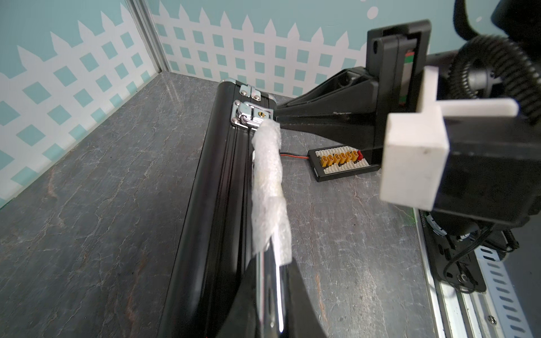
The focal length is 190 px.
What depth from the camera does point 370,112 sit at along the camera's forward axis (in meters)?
0.141

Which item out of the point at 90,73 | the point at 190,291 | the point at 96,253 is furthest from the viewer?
the point at 90,73

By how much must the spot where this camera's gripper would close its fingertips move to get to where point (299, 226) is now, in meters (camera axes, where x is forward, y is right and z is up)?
(0.231, 0.046, -0.051)

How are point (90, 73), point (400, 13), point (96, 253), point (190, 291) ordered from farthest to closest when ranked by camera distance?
point (90, 73)
point (400, 13)
point (96, 253)
point (190, 291)

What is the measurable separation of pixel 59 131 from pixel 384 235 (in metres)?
0.688

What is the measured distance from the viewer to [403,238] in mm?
322

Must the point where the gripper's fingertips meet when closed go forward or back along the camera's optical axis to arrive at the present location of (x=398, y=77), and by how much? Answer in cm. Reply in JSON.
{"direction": "forward", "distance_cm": 2.8}

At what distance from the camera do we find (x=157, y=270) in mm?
278

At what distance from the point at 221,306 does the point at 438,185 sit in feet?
0.332

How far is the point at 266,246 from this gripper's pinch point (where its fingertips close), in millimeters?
30

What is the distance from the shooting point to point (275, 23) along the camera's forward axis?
46.9cm

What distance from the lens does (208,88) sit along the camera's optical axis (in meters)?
0.552

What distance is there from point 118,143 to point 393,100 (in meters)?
0.511

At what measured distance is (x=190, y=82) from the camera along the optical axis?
0.564 metres

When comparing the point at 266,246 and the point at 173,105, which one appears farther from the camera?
the point at 173,105

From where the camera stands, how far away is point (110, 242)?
297 millimetres

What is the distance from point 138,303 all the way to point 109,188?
0.675 ft

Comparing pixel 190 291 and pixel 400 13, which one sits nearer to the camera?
pixel 190 291

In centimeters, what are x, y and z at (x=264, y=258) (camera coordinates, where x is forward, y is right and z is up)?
(7.1, -0.3, -3.3)

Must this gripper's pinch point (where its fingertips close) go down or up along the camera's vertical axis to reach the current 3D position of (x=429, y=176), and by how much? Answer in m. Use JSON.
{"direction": "up", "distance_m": 0.046}

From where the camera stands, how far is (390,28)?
0.423 feet

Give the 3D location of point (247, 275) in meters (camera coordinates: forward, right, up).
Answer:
(0.072, -0.010, -0.040)

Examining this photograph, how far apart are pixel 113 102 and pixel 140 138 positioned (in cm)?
18.9

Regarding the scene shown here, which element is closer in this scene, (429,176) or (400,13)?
(429,176)

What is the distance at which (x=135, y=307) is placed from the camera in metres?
0.252

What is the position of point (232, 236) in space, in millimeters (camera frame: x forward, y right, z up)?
(101, -22, -36)

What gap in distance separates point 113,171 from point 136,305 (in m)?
0.241
